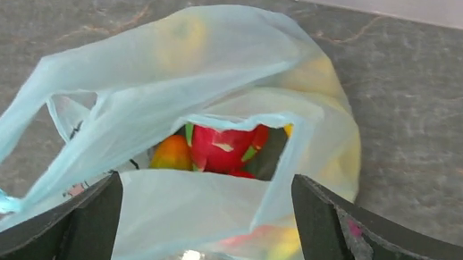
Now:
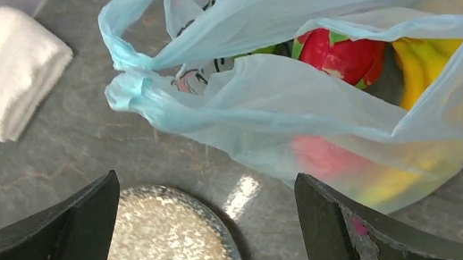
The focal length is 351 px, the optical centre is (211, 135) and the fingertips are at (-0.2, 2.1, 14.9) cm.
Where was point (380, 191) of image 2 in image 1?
[285, 248]
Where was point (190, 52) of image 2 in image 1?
[62, 182]
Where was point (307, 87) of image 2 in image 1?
[173, 198]
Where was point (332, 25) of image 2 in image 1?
[200, 120]
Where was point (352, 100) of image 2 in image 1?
[223, 190]
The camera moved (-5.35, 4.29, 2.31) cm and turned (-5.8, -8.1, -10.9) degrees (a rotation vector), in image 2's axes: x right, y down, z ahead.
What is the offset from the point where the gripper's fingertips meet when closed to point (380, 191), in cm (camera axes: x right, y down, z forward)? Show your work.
In image 1: (285, 248)
Lens distortion: small
Without the rotation = (285, 248) rotated by (5.8, 8.1, 10.9) degrees = (316, 230)
Disparity in x = 316 - 380 = -64 px
Pixels from centre = 316 - 211 = 105 px
Depth = (focal length * move right - pixels from centre * move ahead) / disparity = (351 * (-5.35) - 105 * 2.31) / (-64) = (-1877.85 - 242.55) / (-64) = -2120.4 / (-64) = 33.1 cm
Right of the camera ~ 16.1 cm
Down from the camera ~ 5.3 cm
Offset = (right, down, depth) - fingertips = (16.1, 5.3, 33.1) - (-0.2, 2.1, 14.9) = (16.3, 3.2, 18.2) cm
Between the fingers? no
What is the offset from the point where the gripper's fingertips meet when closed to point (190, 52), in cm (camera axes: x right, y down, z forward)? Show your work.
In image 1: (62, 182)
Lens distortion: small
Without the rotation = (62, 182) rotated by (5.8, 8.1, 10.9) degrees = (115, 122)
Disparity in x = 115 - 190 = -75 px
Pixels from centre = 115 - 211 = -96 px
Depth = (focal length * move right - pixels from centre * move ahead) / disparity = (351 * (-5.35) - (-96) * 2.31) / (-75) = (-1877.85 - (-221.76)) / (-75) = -1656.09 / (-75) = 22.1 cm
Right of the camera = (x - centre x) * depth / focal length = (190 - 211) * 22.1 / 351 = -1.3 cm
Down from the camera = (y - centre y) * depth / focal length = (52 - 135) * 22.1 / 351 = -5.2 cm
Offset = (right, down, depth) - fingertips = (-1.3, -5.2, 22.1) - (-0.2, 2.1, 14.9) = (-1.1, -7.3, 7.2) cm
Between the fingers? no
